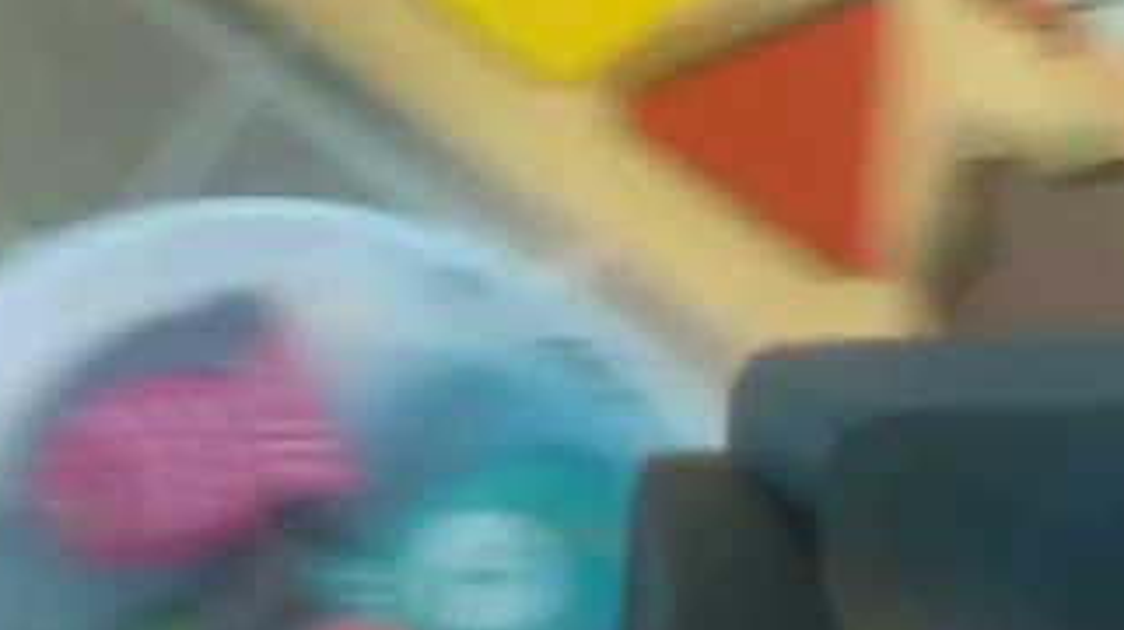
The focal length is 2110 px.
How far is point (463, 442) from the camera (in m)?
0.273
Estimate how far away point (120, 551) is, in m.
0.274
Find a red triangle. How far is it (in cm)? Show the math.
Location: (779, 120)
Edge pixels: (638, 126), (883, 133)
Apparent size = √((883 - 638)² + (133 - 126)²) = 245 px
True size ≈ 3.1 cm
Depth = focal length · true size / apparent size = 2110 · 3.1 / 245 = 26.7 cm
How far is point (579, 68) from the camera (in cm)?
26.8
